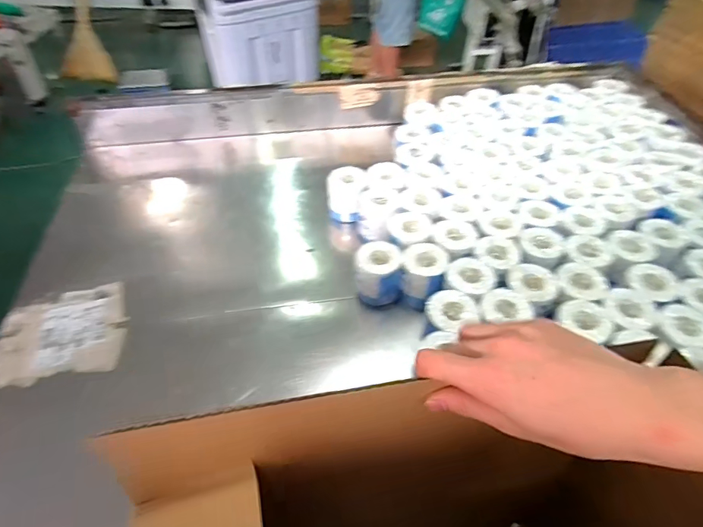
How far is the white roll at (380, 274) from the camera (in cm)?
99.5
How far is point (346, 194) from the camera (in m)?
1.12
